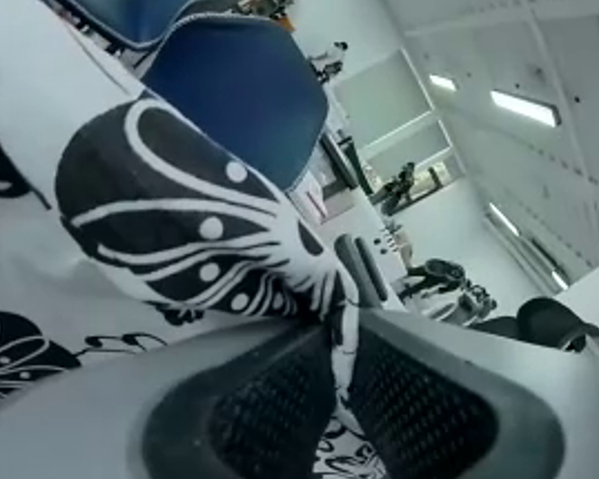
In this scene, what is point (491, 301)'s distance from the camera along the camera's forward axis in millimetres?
5399

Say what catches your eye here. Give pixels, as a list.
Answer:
- cloth (85, 190)

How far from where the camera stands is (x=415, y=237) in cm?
578.1

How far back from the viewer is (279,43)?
0.685 m

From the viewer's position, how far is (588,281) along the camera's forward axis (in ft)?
5.642

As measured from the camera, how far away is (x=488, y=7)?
2.563 m

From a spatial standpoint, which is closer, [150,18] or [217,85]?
[217,85]

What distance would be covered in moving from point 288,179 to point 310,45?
5.134 meters

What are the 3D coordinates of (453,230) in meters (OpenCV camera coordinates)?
(2.667, -0.075, 5.585)

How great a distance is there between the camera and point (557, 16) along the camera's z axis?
5.460 ft

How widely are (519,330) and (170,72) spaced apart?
1.192m

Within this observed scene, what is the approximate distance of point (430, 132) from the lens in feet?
16.933

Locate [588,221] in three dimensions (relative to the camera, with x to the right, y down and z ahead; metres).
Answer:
(3.318, -0.023, 3.146)

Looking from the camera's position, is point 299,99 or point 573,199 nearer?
point 299,99

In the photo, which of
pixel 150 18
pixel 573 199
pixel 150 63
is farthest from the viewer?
pixel 573 199

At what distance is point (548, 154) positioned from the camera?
326.2cm

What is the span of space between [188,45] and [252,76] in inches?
6.29

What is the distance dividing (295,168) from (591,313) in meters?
2.072
